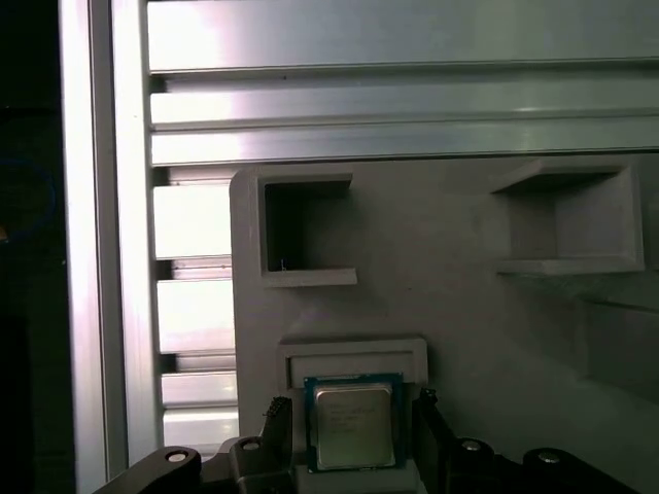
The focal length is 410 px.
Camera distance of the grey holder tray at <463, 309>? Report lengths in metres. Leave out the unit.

0.169

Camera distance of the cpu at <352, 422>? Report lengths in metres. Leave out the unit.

0.153

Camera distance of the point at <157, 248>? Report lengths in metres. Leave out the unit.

0.175

